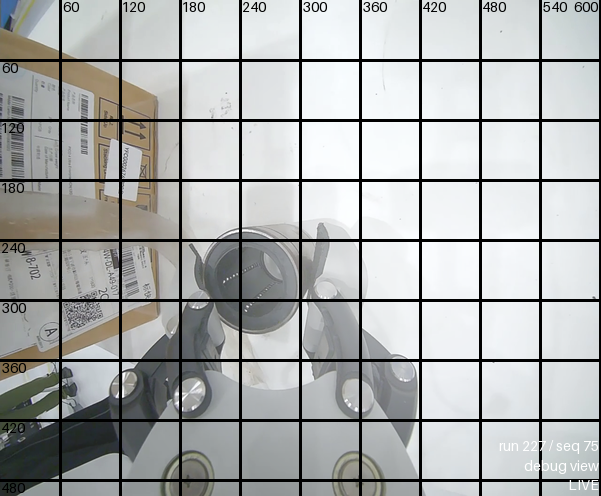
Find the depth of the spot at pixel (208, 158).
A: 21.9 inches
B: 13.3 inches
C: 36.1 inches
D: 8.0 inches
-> D: 8.0 inches
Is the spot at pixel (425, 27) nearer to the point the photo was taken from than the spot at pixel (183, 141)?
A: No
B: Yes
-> B: Yes
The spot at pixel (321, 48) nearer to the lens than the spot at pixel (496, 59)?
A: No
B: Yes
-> A: No
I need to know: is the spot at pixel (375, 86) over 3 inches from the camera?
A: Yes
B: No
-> A: Yes
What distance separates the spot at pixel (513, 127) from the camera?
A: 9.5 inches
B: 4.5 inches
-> B: 4.5 inches
